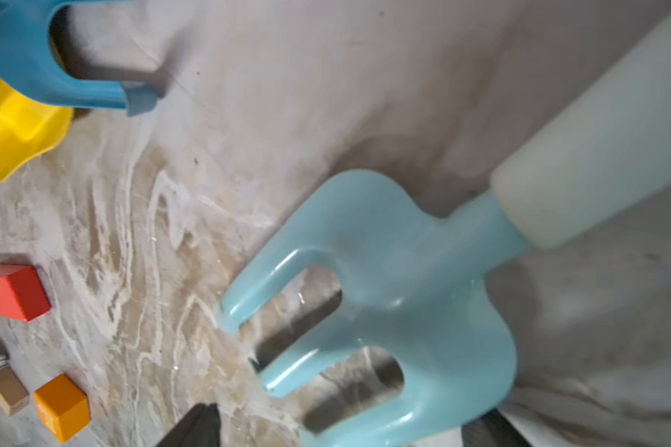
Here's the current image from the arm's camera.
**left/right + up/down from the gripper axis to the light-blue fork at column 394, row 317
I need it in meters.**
You'd move 0.012 m to the right and 0.023 m up.

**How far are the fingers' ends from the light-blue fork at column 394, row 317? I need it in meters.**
About 0.028 m from the light-blue fork at column 394, row 317.

